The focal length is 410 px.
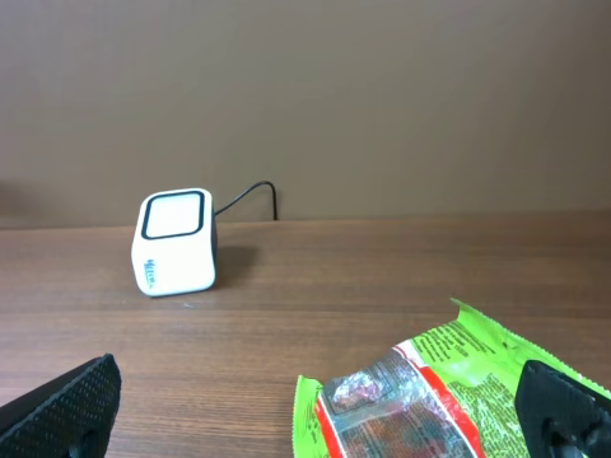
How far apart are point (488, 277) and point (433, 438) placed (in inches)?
10.51

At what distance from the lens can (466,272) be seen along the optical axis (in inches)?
18.44

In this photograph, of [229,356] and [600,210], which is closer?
[229,356]

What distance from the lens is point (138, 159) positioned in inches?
24.86

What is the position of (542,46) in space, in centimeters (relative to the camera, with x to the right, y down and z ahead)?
(29.5, -22.6, 49.8)

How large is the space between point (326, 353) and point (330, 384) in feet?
0.266

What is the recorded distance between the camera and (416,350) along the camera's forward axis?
28.8 cm

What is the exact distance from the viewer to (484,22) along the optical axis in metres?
0.493

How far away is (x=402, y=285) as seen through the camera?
456 millimetres

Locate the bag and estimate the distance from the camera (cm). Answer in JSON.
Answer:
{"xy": [449, 395], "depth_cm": 25.0}

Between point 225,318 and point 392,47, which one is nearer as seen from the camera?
point 225,318

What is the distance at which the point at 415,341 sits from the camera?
296 millimetres

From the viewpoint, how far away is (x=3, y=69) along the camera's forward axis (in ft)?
1.941

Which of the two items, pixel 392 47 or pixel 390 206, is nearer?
pixel 392 47

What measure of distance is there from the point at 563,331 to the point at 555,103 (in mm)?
316

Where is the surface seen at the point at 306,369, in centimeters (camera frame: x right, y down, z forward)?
(0.1, 12.1, 35.6)

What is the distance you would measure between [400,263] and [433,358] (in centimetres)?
22.7

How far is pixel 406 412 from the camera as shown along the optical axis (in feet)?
0.813
